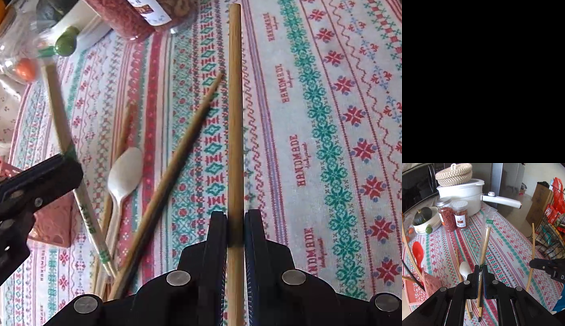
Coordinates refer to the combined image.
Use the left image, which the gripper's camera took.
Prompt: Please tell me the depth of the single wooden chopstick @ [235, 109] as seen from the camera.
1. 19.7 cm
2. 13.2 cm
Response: 2

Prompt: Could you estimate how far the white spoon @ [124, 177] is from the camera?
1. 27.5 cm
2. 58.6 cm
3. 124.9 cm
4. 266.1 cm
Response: 1

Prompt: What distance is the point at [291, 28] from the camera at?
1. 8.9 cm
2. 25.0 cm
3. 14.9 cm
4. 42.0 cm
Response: 2

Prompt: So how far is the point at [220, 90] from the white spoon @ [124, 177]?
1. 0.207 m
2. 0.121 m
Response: 2

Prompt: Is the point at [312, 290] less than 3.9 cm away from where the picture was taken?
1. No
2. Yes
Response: 1

